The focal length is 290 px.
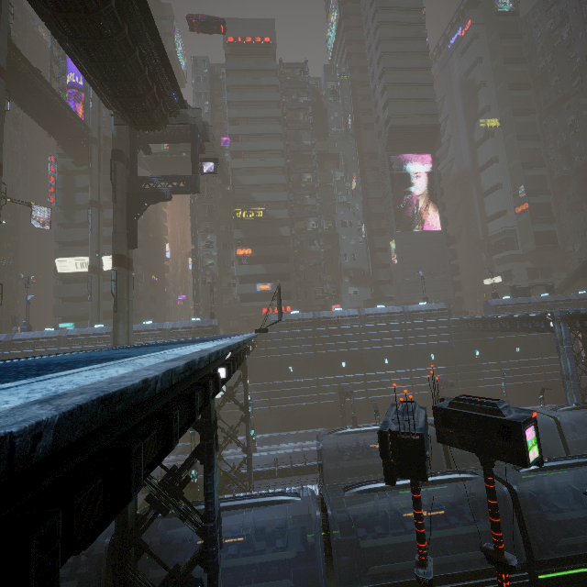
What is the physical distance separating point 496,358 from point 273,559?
38262mm

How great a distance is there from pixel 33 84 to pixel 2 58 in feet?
24.2

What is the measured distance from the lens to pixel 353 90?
5697cm

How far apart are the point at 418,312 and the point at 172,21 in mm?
71646

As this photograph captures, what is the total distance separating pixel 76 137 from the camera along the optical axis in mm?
40938

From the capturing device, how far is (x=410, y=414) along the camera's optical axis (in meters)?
8.60

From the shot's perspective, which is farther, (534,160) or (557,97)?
(557,97)

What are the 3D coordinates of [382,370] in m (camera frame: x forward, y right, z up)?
(37.00, 11.27, -9.65)

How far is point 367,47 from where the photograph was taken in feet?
189

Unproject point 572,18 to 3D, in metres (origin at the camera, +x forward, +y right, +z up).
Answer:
(65.06, 61.91, 60.89)

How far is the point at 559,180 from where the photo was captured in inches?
2724

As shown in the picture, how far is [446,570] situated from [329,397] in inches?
948

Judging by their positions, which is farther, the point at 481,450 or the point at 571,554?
the point at 571,554

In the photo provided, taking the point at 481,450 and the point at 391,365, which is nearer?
the point at 481,450

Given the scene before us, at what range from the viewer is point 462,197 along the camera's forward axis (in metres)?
74.4

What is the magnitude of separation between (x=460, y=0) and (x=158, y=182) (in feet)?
321

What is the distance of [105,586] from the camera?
10969 mm

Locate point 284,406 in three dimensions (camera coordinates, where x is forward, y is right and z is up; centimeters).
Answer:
(3534, -105, -1364)

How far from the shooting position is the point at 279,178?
48.9 m

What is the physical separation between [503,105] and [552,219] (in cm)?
2734

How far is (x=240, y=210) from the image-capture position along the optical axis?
47500mm

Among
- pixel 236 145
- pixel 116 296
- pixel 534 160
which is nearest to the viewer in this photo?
pixel 116 296

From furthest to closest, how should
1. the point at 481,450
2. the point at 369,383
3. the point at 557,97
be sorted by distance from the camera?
the point at 557,97
the point at 369,383
the point at 481,450
